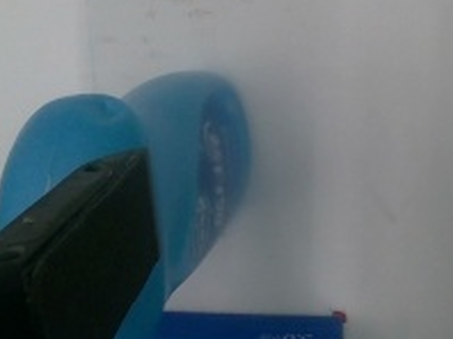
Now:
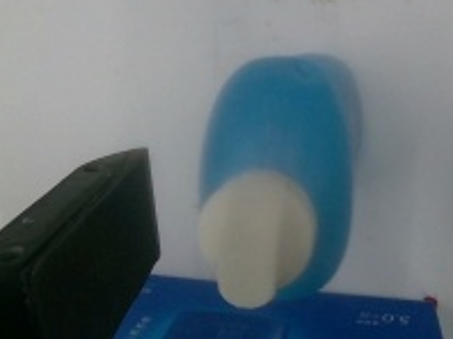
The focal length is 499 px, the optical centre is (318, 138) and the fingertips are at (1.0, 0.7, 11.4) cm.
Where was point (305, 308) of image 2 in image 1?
[199, 333]
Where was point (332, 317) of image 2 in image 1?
out of view
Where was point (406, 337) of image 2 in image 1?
out of view
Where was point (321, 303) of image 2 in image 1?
[218, 326]
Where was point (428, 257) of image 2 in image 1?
[334, 271]
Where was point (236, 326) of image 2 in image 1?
out of view
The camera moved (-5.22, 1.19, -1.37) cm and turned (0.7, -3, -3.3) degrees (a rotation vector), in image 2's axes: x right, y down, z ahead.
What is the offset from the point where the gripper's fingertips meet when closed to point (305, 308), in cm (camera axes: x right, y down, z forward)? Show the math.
Same point in image 1: (199, 333)
Lens distortion: small
Corrected for the turn = (199, 333) rotated by (-0.7, 3, 3.3) degrees = (215, 331)
Shift in x = 215 - 305 = -90 px
Pixels from centre = 215 - 318 = -103 px
Depth = (focal length * move right - pixels from centre * move ahead) / shift = (499 * (-5.22) - (-103) * (-1.37)) / (-90) = (-2604.78 - 141.11) / (-90) = -2745.89 / (-90) = 30.5 cm
Right of the camera = (x - centre x) * depth / focal length = (305 - 318) * 30.5 / 499 = -0.8 cm
Down from the camera = (y - centre y) * depth / focal length = (308 - 138) * 30.5 / 499 = 10.4 cm
Offset = (right, down, depth) - fingertips = (-0.8, 10.4, 30.5) - (1.0, 0.7, 11.4) = (-1.8, 9.7, 19.1) cm
Between the fingers? no
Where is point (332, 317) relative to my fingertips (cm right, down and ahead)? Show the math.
Same point in image 1: out of view, so can't triangulate
Depth by eye ≈ 29.9 cm
Right of the camera = (x - centre x) * depth / focal length = (332 - 318) * 29.9 / 499 = 0.8 cm
Down from the camera = (y - centre y) * depth / focal length = (317 - 138) * 29.9 / 499 = 10.7 cm
Offset = (right, down, depth) - fingertips = (0.8, 10.7, 29.9) - (1.0, 0.7, 11.4) = (-0.2, 10.0, 18.5) cm
Between the fingers? no
